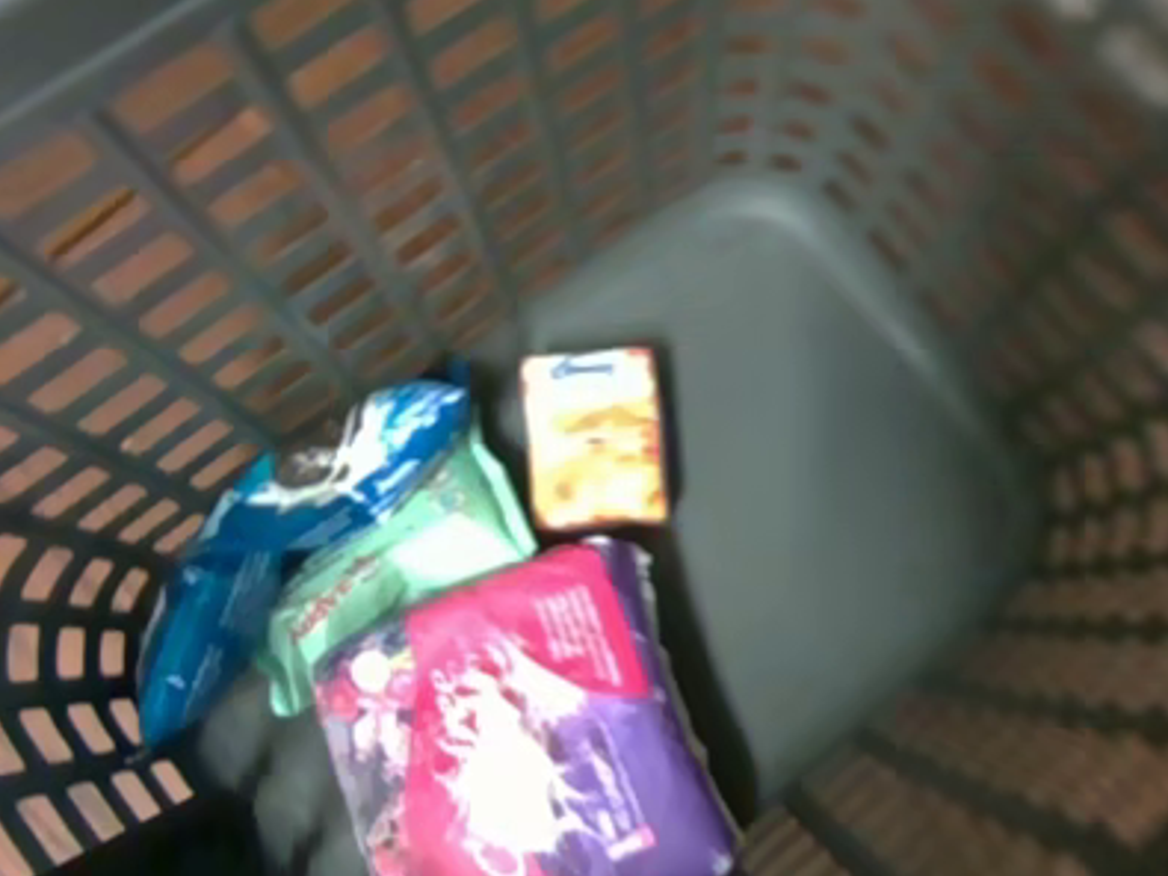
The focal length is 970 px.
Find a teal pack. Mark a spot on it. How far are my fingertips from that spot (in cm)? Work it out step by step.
Where the fingertips would meet: at (703, 844), depth ≈ 9.5 cm
Teal pack: at (453, 534), depth ≈ 37.3 cm
Forward = object depth - fingertip depth = 37.3 - 9.5 = 27.8 cm
Right of the fingertips ≈ -10.0 cm
Down from the fingertips ≈ -2.2 cm
Distance = √(forward² + right² + down²) = √(27.8² + (-10.0)² + (-2.2)²) = 29.6 cm
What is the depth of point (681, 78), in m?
0.355
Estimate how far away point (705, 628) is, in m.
0.406
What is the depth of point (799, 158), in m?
0.424
